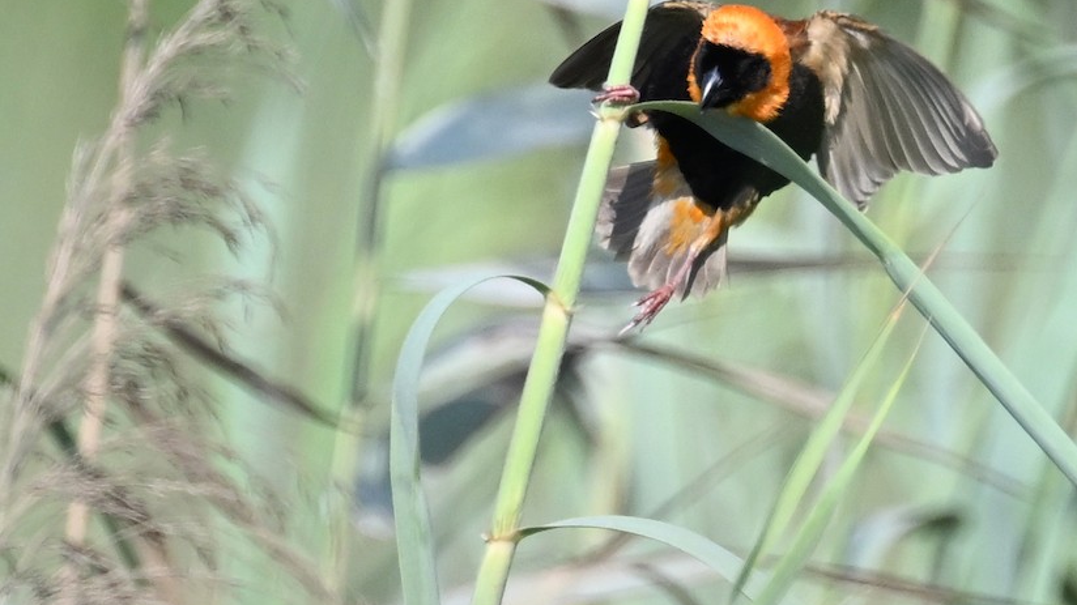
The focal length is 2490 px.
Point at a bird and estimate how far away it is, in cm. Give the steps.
Position in the image: (779, 93)
Endpoints: (611, 171), (946, 77)
Size in the image = √((946 - 611)² + (171 - 77)²) = 348 px
True size ≈ 8.0 cm
Depth = focal length · true size / size in the image = 2490 · 8.0 / 348 = 57.2 cm
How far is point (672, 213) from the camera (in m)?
0.593
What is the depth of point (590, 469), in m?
0.592
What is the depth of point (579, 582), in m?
0.519
